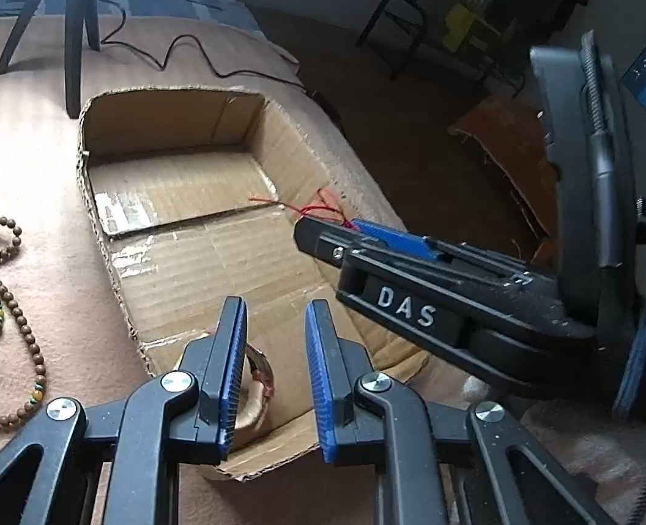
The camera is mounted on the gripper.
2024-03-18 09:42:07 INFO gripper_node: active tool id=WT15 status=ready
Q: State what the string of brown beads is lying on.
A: The pinkish-beige fabric
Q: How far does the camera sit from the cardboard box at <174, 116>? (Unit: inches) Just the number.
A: 10.7
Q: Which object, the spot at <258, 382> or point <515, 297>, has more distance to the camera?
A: spot at <258, 382>
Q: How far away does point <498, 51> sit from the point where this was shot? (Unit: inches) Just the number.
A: 75.2
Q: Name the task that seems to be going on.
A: Handling items in a cardboard box
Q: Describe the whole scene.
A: An open cardboard box sits on a pinkish-beige fabric surface, with a string of brown beads to its left. Black gripper jaws with blue pads are in the foreground, and another black gripper arm marked DAS reaches over the box from the right, near some thin red strands. A dark floor and some dim furniture are visible in the background.
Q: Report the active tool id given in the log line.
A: WT15
